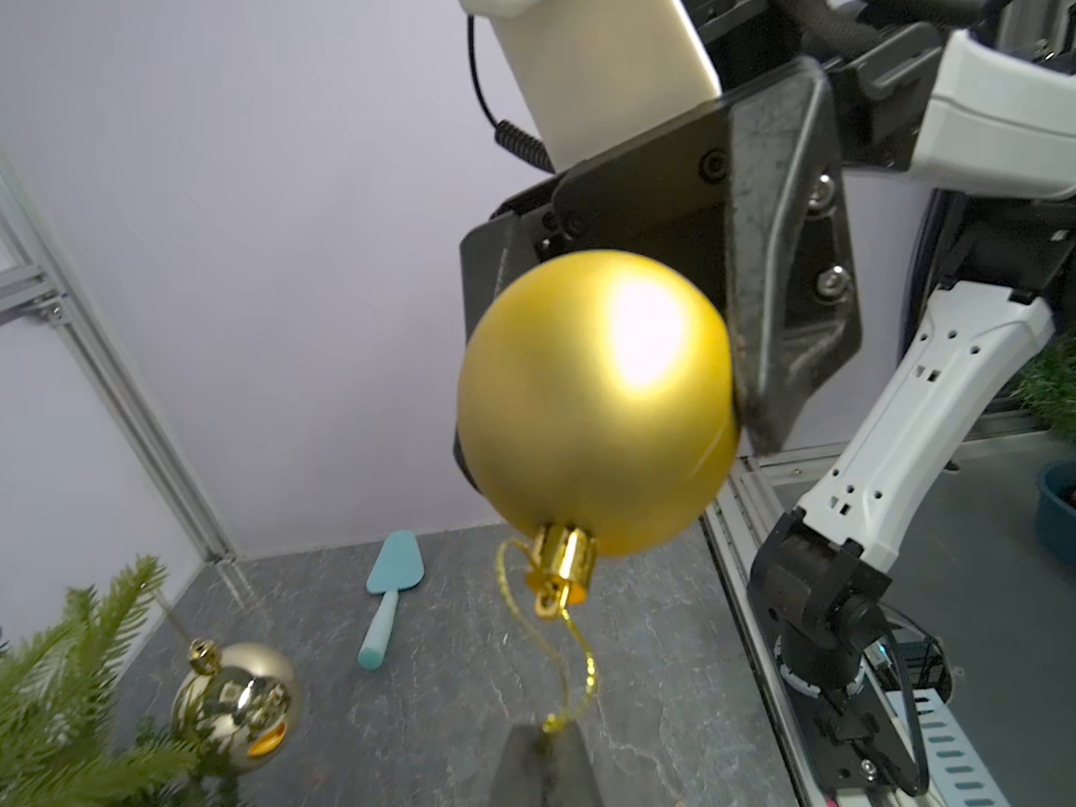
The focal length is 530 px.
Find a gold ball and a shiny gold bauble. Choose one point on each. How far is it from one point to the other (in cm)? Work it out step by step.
Gold ball: at (596, 383), depth ≈ 8.7 cm
Shiny gold bauble: at (239, 690), depth ≈ 25.6 cm
Offset across the image ≈ 19.2 cm
Depth offset = 25.6 - 8.7 = 16.9 cm
Straight-line distance = sqrt(offset across the image^2 + depth offset^2) = sqrt(19.2^2 + 16.9^2) = 25.6 cm
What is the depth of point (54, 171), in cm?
58.5
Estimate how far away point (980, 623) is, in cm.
48.6
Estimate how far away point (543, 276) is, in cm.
9.8
